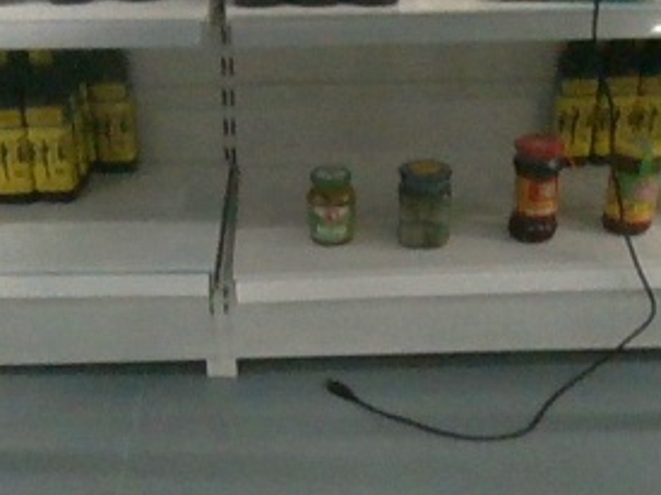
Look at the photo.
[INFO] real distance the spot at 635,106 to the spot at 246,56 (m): 0.6
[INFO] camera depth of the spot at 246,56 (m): 1.5
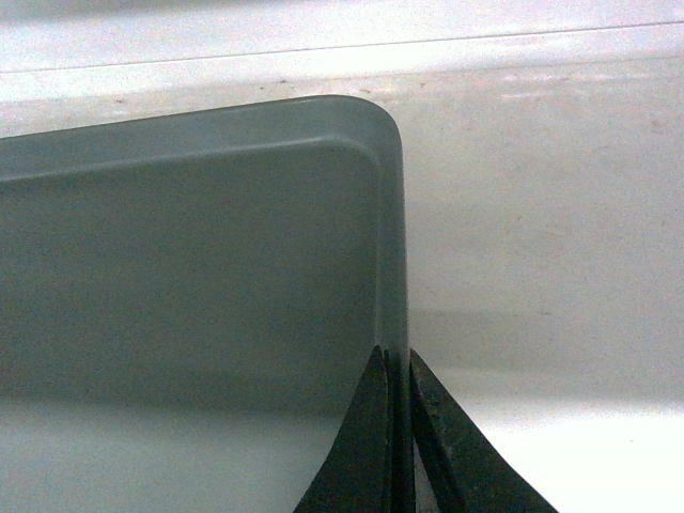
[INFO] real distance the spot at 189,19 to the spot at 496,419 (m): 0.3
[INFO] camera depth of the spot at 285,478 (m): 0.1
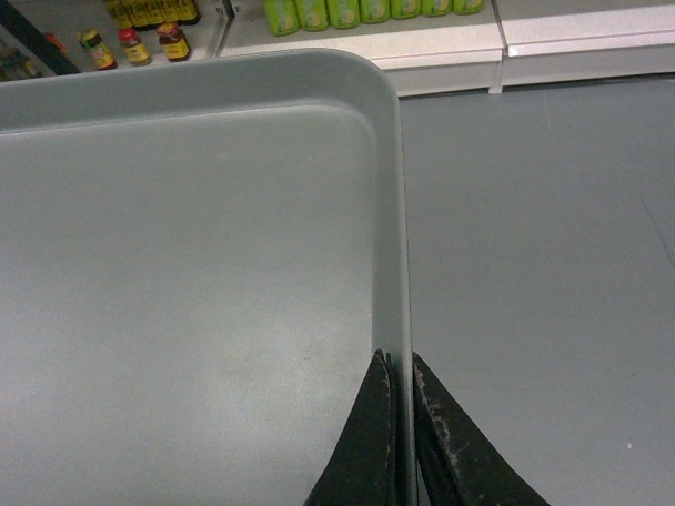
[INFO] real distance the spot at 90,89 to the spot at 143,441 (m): 0.1
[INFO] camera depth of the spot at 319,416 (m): 0.1
